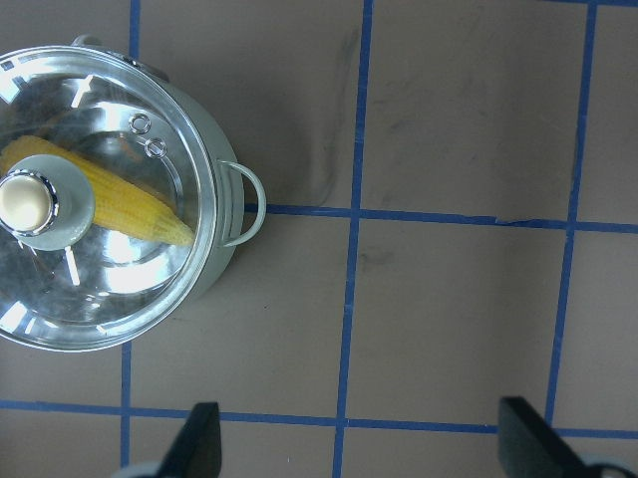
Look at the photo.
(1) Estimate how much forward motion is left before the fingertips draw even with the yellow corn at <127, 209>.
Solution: About 25.5 cm.
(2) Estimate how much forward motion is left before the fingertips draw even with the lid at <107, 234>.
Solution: About 25.4 cm.
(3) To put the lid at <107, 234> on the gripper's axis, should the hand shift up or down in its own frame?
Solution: For pointing at the lid at <107, 234>, the required vertical shift in the gripper's frame is up.
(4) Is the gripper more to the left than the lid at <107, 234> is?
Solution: no
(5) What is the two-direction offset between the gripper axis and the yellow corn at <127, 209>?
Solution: You'd move 18.5 cm to the left and 6.1 cm up.
